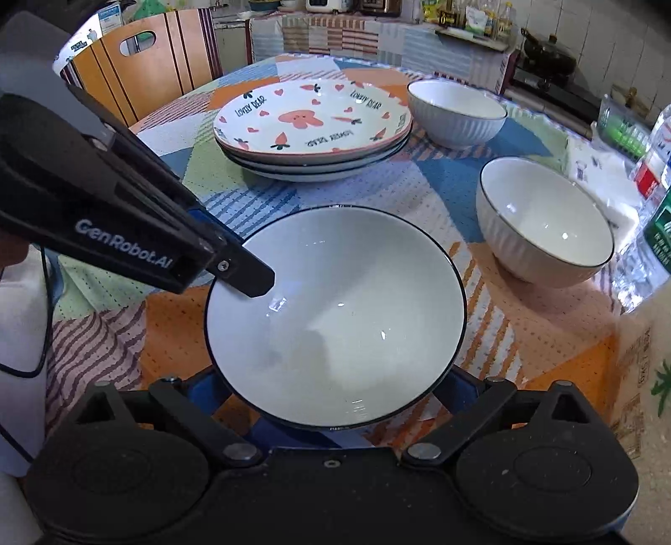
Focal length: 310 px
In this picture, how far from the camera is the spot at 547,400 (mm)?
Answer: I'd estimate 70 mm.
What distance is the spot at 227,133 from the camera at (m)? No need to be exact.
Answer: About 0.27 m from the camera.
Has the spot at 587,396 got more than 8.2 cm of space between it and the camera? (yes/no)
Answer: Yes.
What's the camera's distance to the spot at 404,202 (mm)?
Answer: That's 264 mm.
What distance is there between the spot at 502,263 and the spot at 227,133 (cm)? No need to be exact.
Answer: Close to 27 cm.
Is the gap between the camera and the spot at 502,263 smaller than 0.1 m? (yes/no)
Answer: No.
